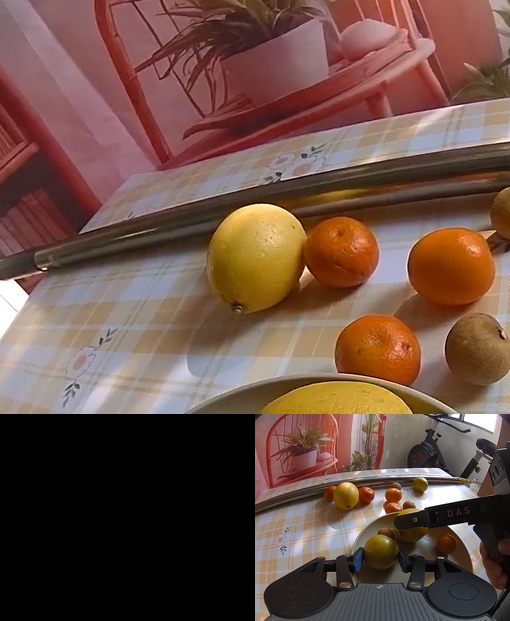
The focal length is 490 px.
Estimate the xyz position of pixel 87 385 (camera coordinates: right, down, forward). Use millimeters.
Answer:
(-119, 117, 307)

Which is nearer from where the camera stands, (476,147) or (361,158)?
(476,147)

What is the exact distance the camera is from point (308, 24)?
0.621 metres

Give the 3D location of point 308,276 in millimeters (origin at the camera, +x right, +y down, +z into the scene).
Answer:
(31, 41, 281)

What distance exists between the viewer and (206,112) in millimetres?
669

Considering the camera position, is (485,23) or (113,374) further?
(485,23)

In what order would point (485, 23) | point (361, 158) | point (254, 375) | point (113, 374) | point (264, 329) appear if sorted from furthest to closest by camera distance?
point (485, 23), point (361, 158), point (113, 374), point (264, 329), point (254, 375)

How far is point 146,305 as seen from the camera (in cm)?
35.1

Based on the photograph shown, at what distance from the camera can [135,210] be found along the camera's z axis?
0.529 m

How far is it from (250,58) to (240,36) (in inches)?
1.34

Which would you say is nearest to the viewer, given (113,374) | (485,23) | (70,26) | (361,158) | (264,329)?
(264,329)

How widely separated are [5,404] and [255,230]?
275 mm

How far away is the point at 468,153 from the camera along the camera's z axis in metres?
0.255

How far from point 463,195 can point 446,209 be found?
1.3 centimetres

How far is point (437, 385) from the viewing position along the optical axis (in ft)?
0.593

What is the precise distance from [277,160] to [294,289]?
0.188 meters

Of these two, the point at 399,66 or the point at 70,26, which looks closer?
the point at 70,26

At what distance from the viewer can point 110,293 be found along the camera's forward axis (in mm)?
395

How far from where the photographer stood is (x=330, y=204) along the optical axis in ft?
1.012

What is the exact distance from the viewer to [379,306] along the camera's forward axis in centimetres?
23.5

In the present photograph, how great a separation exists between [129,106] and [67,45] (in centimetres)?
12.5

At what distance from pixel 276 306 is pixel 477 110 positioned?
22.9 centimetres

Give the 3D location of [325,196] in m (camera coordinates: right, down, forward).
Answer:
(0.044, -0.007, 0.308)
